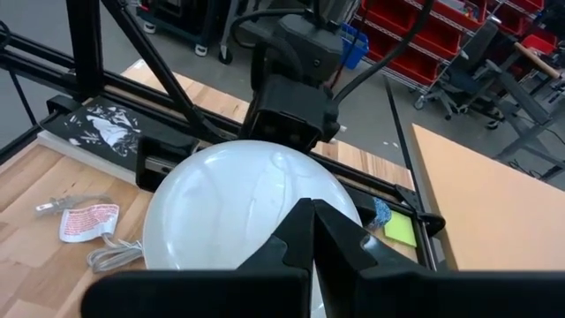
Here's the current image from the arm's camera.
Determine the lateral and vertical displacement of the end effector required to align it with the white tag near (89,222) in the tool frame. I need it in cm. Round it. Spell it out.
Twenty-seven centimetres to the left, fifteen centimetres down
How far off is the white tag near (89,222) from whoever took this picture in cm? Round it. Spell it out.
Thirty-seven centimetres
